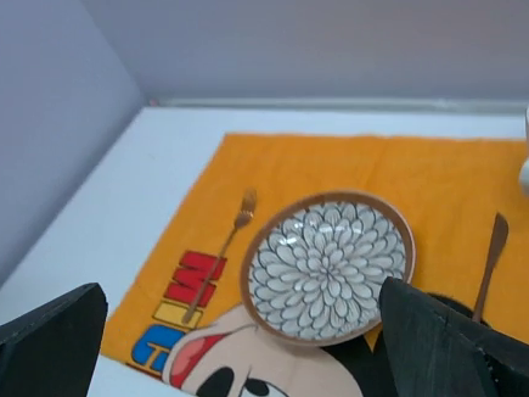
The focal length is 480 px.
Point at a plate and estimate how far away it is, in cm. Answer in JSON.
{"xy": [327, 267], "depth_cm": 57.0}
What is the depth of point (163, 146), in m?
0.891
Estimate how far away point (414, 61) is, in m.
0.662
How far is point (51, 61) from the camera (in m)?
0.844
